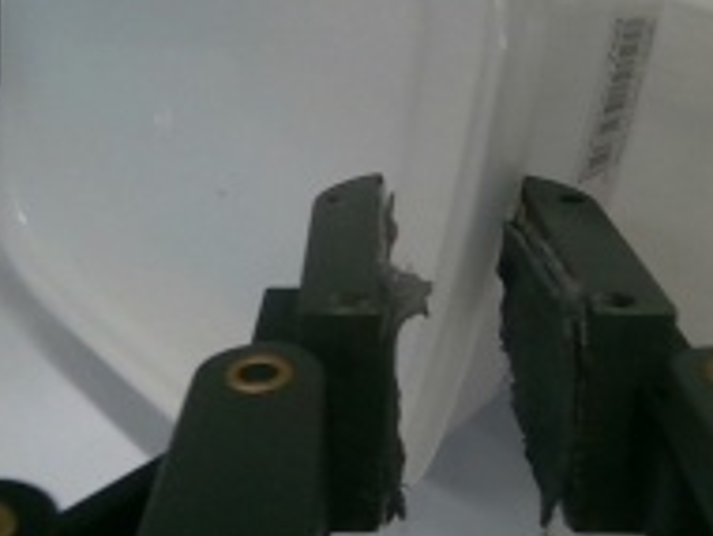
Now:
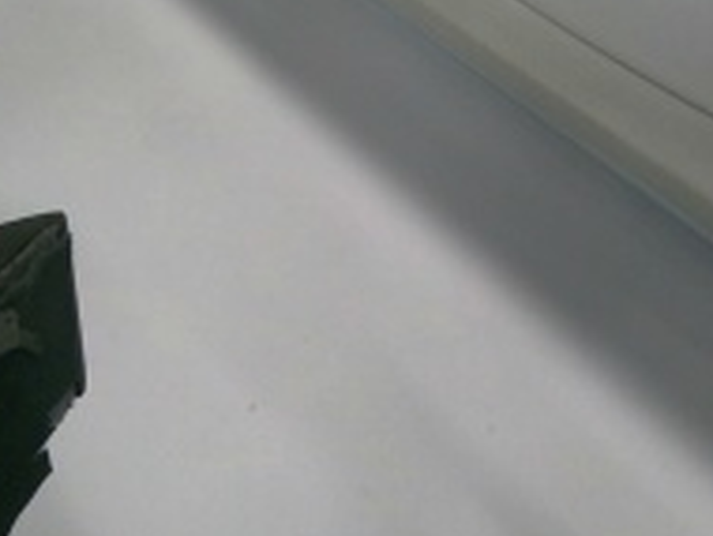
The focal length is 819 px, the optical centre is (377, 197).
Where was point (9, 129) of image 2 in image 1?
out of view
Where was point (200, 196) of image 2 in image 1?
[29, 392]
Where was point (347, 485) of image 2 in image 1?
out of view
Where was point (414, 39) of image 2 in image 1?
hidden
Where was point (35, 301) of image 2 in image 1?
on the gripper
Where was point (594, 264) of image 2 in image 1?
hidden
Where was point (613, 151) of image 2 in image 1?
hidden
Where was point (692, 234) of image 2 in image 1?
hidden
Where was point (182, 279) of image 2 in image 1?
hidden
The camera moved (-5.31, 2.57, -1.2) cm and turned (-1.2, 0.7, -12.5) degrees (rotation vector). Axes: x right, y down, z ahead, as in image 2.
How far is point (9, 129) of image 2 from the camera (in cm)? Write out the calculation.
Match in image 1: out of view, so can't triangulate
Depth by eye ≈ 24.4 cm
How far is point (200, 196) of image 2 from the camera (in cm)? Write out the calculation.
Match in image 1: (29, 392)
Lens distortion: small
Without the rotation = (29, 392) rotated by (1.2, -0.7, 12.5) degrees = (-14, 294)
Shift in x = -14 − 200 = -214 px
Pixels from centre = -14 − 377 = -391 px
Depth = (focal length × move right − pixels from centre × move ahead) ÷ shift = (819 × (-5.31) − (-391) × (-1.2)) ÷ (-214) = (-4348.89 − 469.2) ÷ (-214) = -4818.09 ÷ (-214) = 22.5 cm
